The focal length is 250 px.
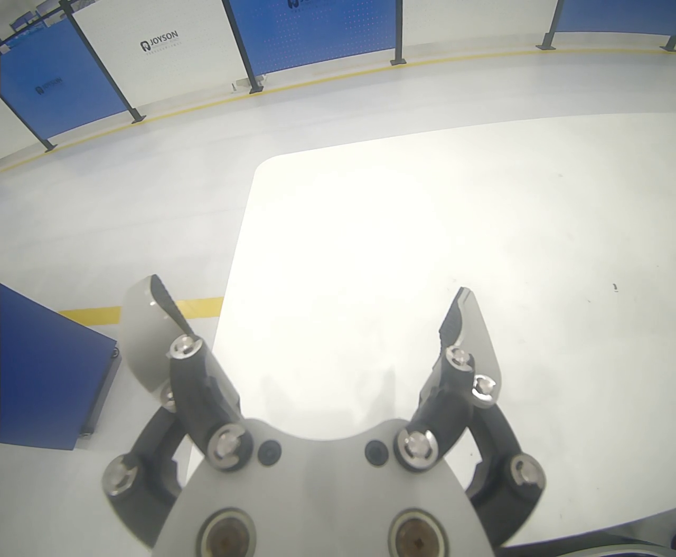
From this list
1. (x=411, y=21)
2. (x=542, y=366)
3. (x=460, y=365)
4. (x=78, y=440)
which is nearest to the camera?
(x=460, y=365)

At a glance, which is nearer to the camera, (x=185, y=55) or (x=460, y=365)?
(x=460, y=365)

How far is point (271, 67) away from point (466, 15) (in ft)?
6.29

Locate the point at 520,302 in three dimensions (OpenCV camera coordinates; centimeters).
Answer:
(21.7, 2.7, 27.7)

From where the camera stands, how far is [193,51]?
2.37 metres

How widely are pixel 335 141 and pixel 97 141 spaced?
9.768 feet

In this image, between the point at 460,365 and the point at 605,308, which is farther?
the point at 605,308

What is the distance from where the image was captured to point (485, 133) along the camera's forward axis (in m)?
0.47

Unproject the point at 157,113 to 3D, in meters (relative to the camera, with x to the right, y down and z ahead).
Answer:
(-2.042, -1.978, 2.880)

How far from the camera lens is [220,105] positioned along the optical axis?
8.635ft

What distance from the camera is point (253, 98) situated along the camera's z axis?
8.495ft

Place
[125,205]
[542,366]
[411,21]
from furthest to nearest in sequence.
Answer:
1. [411,21]
2. [125,205]
3. [542,366]

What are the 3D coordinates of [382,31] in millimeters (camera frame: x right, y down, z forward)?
(504, -2321, 2242)

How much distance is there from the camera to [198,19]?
2133 millimetres

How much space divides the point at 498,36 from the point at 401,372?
3.52m

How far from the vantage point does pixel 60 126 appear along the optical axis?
2.89 meters

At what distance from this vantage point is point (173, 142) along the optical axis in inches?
90.68

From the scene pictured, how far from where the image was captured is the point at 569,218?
12.99 inches

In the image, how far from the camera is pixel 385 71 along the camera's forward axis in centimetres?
240.0

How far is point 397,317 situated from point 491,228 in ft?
0.62

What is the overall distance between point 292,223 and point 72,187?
301.1 centimetres

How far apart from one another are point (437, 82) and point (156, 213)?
8.228 feet

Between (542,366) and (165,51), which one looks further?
(165,51)
